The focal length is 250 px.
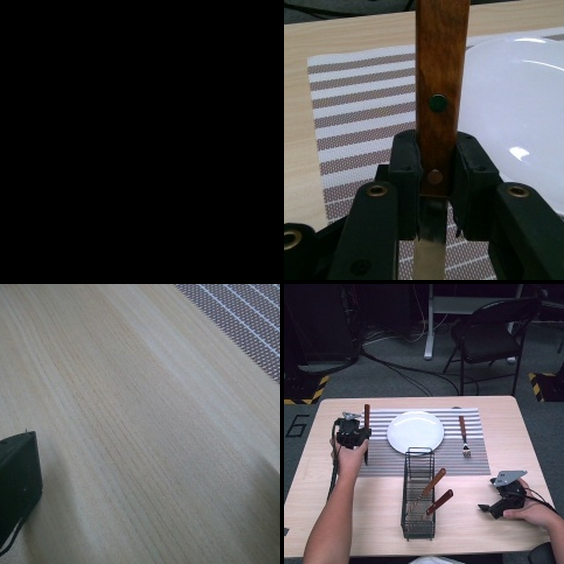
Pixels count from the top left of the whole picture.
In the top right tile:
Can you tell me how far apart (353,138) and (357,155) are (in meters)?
0.02

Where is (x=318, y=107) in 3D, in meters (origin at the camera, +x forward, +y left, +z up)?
(0.226, 0.096, 0.029)

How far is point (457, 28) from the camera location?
2.94 inches

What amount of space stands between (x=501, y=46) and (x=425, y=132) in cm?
22.6

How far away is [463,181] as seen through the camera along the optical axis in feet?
0.27

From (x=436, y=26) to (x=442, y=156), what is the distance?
0.04 meters

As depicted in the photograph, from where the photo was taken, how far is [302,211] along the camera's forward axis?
176 mm

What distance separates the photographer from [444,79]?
0.08 meters

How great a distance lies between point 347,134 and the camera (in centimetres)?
21.4

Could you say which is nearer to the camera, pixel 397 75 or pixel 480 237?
pixel 480 237

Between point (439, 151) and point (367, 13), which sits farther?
point (367, 13)

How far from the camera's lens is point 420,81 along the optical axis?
0.08 meters

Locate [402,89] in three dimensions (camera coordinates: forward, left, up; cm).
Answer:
(24.8, 2.2, 5.0)

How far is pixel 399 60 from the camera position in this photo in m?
0.27

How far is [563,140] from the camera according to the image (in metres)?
0.23

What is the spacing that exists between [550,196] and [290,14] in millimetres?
1542

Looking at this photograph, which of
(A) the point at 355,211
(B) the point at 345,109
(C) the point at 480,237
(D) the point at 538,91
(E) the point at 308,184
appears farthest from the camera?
(D) the point at 538,91
